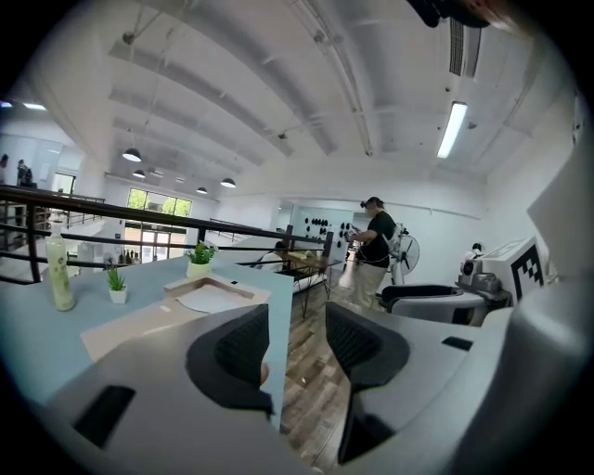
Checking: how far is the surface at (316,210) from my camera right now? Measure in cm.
606.2 centimetres
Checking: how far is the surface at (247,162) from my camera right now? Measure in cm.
502.9 centimetres
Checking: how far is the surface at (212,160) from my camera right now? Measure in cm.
458.2 centimetres
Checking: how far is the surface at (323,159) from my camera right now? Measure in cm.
385.5 centimetres
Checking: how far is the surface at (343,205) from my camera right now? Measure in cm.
521.3 centimetres
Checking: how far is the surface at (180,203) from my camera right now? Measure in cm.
542.6 centimetres
